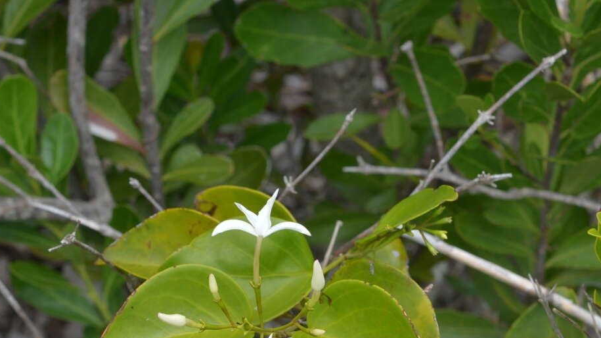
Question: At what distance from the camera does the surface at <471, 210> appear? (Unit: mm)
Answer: 737 mm

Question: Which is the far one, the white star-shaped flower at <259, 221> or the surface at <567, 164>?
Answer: the surface at <567, 164>

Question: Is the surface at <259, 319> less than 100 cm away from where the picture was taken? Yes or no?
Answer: yes

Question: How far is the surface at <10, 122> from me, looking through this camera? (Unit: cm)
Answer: 67.8 cm

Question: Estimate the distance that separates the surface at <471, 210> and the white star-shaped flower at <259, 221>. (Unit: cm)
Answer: 28.0 cm

